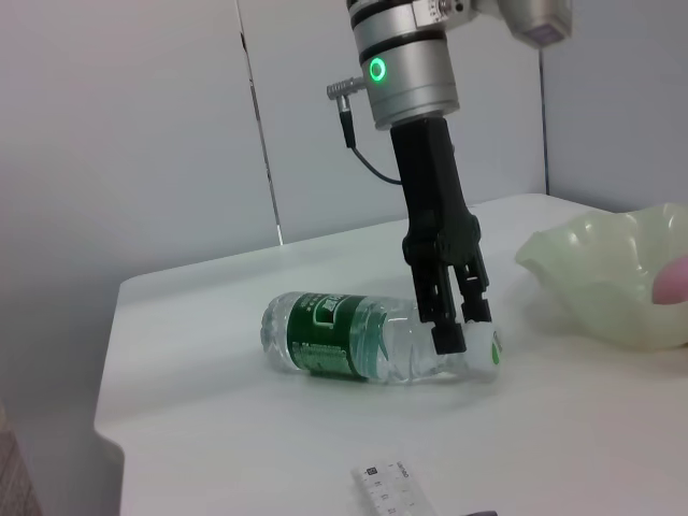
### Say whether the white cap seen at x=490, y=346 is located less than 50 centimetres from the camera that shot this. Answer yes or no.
Yes

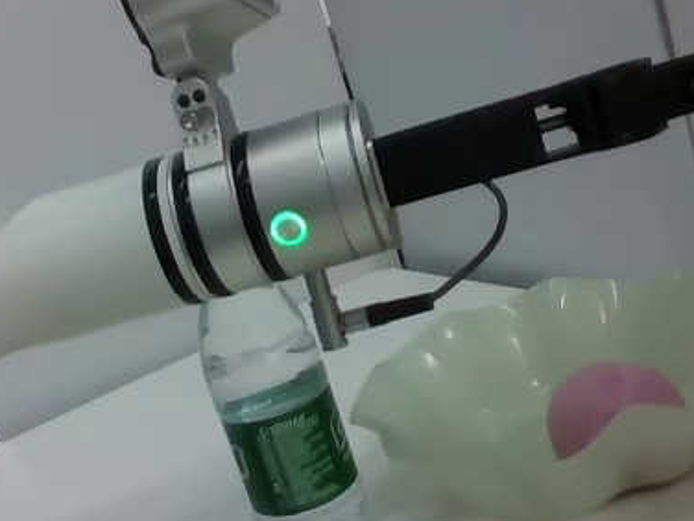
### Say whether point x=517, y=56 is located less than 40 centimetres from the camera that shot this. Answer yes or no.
No

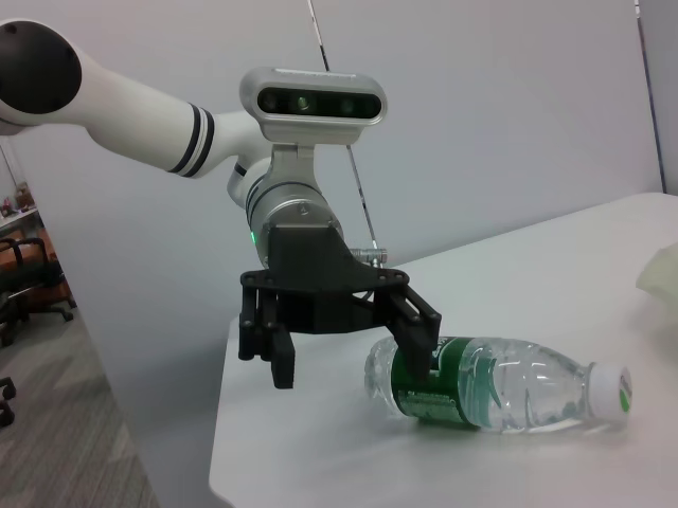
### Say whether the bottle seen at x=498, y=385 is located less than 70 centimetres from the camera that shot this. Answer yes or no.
Yes

